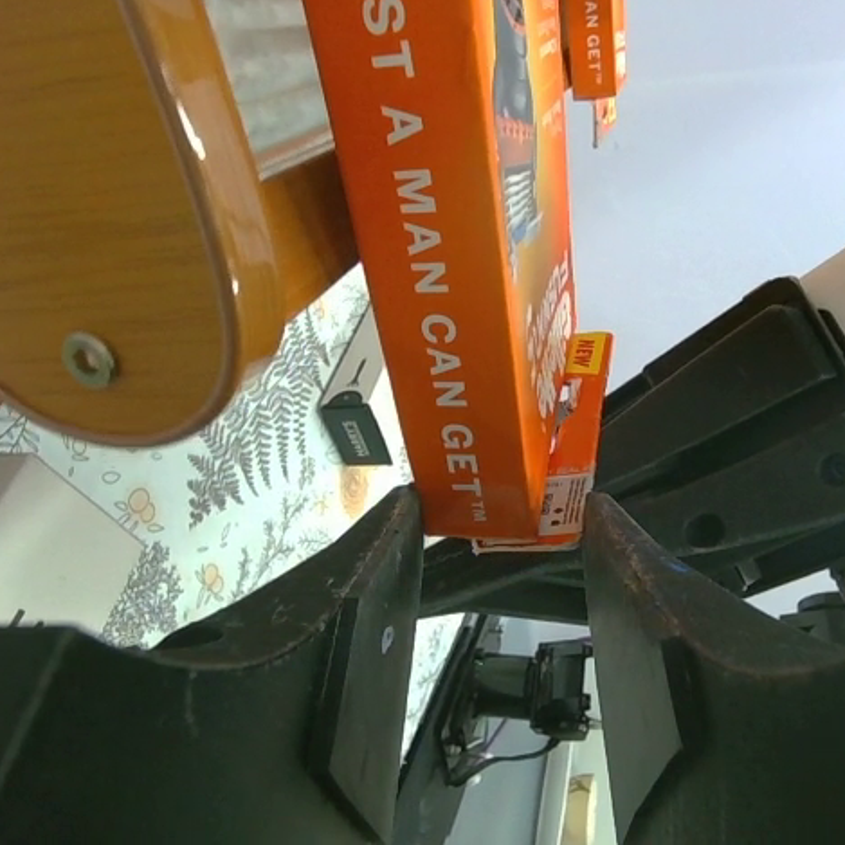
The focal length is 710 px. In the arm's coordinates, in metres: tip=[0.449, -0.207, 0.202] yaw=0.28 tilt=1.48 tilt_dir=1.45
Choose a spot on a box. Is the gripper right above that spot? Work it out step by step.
Box: pixel (584, 384)
Going straight down, the gripper lands at: (501, 504)
Gap right in the image: about 0.029 m
Gap up in the image: about 0.034 m
Image right, in the arm's axes = (cos(yaw), sin(yaw)) = (cos(0.28), sin(0.28)) = (0.961, 0.276)
Image up, in the arm's axes = (-sin(yaw), cos(yaw)) = (-0.276, 0.961)
Move = gap right * image right + gap up * image up = 0.029 * (0.961, 0.276) + 0.034 * (-0.276, 0.961) = (0.018, 0.041) m
Target = tip + move = (0.449, -0.207) + (0.018, 0.041) = (0.467, -0.166) m
Distance to move = sqrt(0.018^2 + 0.041^2) = 0.045 m
Lined up (within 0.02 m)? 0.045 >= 0.02, so no
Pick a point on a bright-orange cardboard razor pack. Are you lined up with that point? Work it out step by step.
Bright-orange cardboard razor pack: pixel (444, 80)
Going straight down, the gripper lands at: (501, 504)
Gap right in the image: about -0.071 m
Gap up in the image: about 0.044 m
Image right, in the arm's axes = (cos(yaw), sin(yaw)) = (cos(0.28), sin(0.28)) = (0.961, 0.276)
Image up, in the arm's axes = (-sin(yaw), cos(yaw)) = (-0.276, 0.961)
Move = gap right * image right + gap up * image up = -0.071 * (0.961, 0.276) + 0.044 * (-0.276, 0.961) = (-0.080, 0.023) m
Target = tip + move = (0.449, -0.207) + (-0.080, 0.023) = (0.369, -0.184) m
Distance to move = sqrt((-0.080)^2 + 0.023^2) = 0.083 m
Lined up (within 0.02 m)? 0.083 >= 0.02, so no
